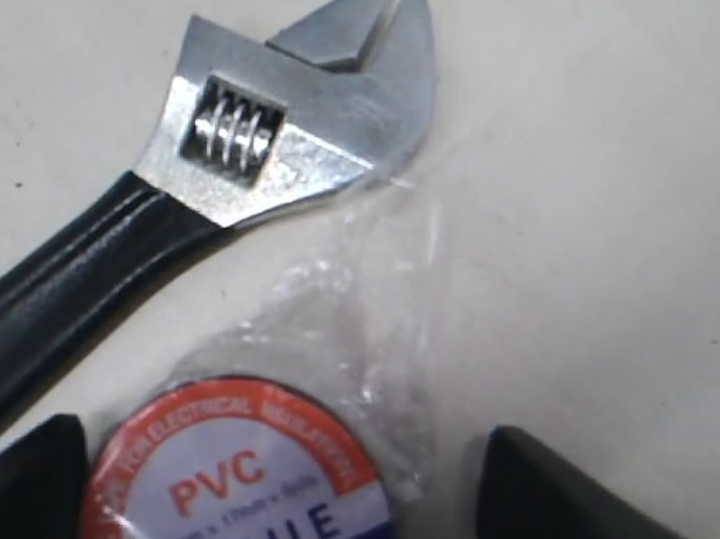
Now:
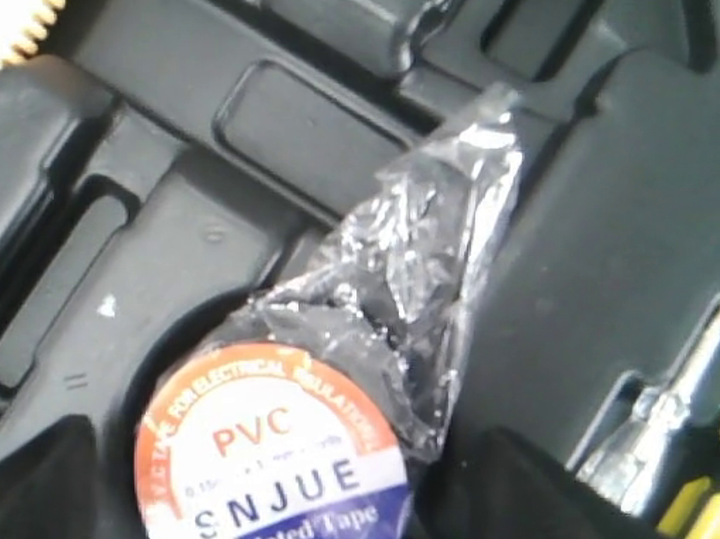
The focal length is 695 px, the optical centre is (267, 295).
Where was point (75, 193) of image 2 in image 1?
out of view
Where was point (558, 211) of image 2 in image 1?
out of view
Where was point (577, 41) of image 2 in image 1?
out of view
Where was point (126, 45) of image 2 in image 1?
out of view
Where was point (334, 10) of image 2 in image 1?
out of view
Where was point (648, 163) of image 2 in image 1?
out of view
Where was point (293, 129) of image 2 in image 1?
out of view
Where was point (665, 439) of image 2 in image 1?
out of view
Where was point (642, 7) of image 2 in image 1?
out of view
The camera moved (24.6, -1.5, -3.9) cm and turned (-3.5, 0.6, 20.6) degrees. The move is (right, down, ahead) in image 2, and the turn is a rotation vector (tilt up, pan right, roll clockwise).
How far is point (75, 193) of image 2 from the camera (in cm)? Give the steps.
Same point in image 1: out of view, so can't triangulate
Depth: about 13.7 cm
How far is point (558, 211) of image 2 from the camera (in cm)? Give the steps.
Same point in image 1: out of view, so can't triangulate
Depth: about 13.1 cm
